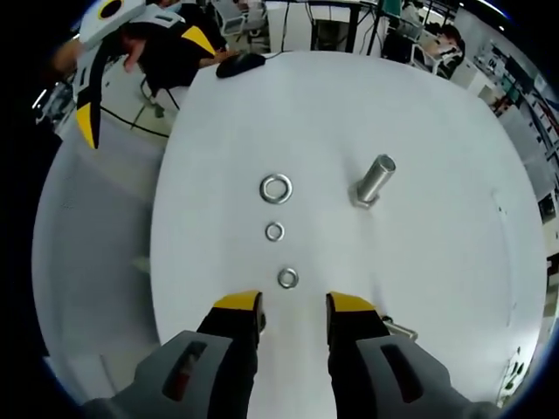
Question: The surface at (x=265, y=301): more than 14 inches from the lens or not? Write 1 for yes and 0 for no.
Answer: 0

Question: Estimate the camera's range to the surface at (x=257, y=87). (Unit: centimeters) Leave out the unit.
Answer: 26.5

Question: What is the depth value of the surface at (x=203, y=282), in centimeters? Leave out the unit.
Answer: 16.3

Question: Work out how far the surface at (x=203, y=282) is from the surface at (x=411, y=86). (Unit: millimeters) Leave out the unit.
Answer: 536

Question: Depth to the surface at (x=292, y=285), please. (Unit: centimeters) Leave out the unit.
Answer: 16.0

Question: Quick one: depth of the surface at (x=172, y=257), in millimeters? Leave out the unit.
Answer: 172

